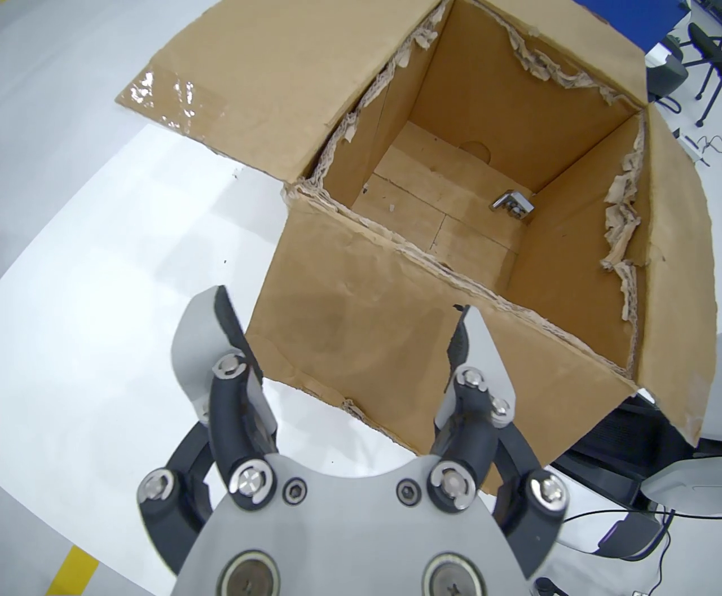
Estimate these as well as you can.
which nearer the surface at (x=182, y=483) vs the surface at (x=448, y=196)	surface at (x=182, y=483)
straight-line distance the surface at (x=626, y=126) to the surface at (x=358, y=167) (cm)	28.3
camera depth of the surface at (x=386, y=34) (cm)	18.5
the surface at (x=80, y=401) / the surface at (x=448, y=196) distance (cm)	46.7
the surface at (x=626, y=126) depth value (cm)	24.8
depth at the surface at (x=309, y=306) (cm)	16.3
the surface at (x=358, y=167) range from camera (cm)	24.9
the surface at (x=80, y=401) depth (from camera) (cm)	23.5
